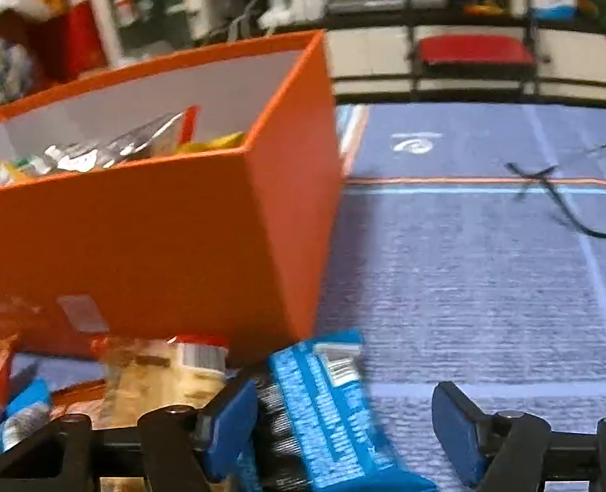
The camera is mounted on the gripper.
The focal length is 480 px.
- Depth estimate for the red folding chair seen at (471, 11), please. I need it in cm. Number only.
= 123.2
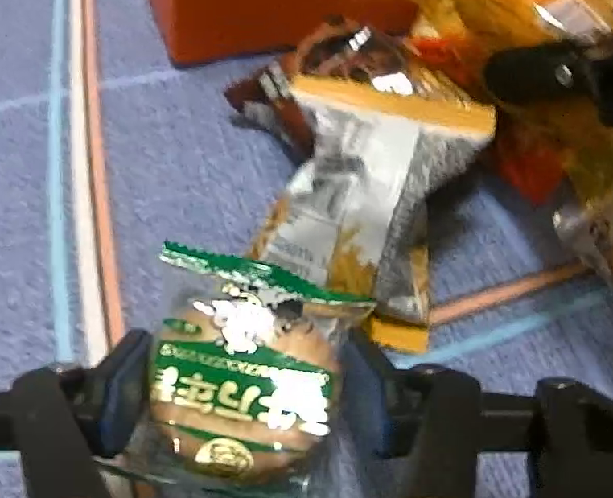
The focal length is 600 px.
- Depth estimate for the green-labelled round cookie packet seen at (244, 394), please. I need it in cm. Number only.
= 13.2
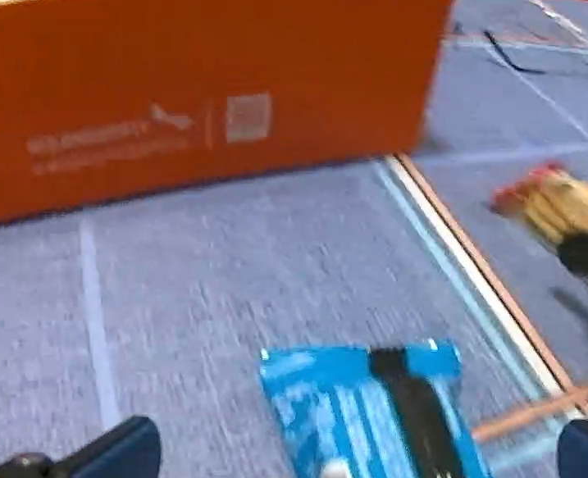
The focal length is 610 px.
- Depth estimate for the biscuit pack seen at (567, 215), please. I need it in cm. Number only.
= 27.9
